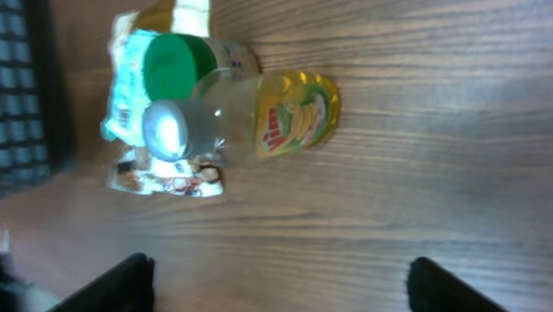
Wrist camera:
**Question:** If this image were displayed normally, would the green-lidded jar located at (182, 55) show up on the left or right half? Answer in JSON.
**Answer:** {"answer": "left"}

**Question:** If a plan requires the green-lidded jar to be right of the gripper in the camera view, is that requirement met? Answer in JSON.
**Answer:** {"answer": "no"}

